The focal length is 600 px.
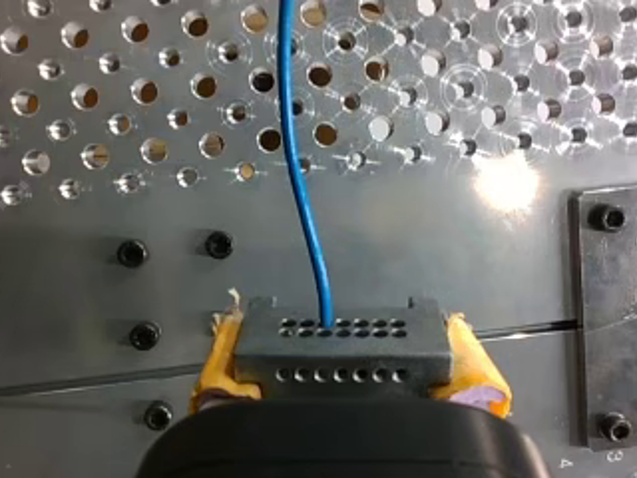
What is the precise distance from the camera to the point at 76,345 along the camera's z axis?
21.8 cm

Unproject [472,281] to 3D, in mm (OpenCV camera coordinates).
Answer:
(57, 16, 221)

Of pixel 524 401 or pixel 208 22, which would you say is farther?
pixel 524 401

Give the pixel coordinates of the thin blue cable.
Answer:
[299, 182]

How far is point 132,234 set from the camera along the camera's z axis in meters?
0.214

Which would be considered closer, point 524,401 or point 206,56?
point 206,56

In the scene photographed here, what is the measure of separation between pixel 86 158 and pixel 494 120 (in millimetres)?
144

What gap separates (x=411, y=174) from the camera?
8.48 inches

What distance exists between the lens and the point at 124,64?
8.14 inches

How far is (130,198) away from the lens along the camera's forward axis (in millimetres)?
213

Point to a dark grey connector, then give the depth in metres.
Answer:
(347,333), 0.119 metres

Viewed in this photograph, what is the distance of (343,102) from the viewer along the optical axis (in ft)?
0.694

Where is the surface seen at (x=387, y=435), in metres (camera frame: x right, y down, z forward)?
(0.009, 0.025, 0.076)

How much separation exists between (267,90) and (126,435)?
13.6 centimetres

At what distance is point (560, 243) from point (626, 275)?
0.086 feet

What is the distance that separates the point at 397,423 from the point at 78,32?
182 millimetres

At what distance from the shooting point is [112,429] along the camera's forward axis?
22.3 cm

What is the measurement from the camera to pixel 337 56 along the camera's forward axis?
0.687 ft
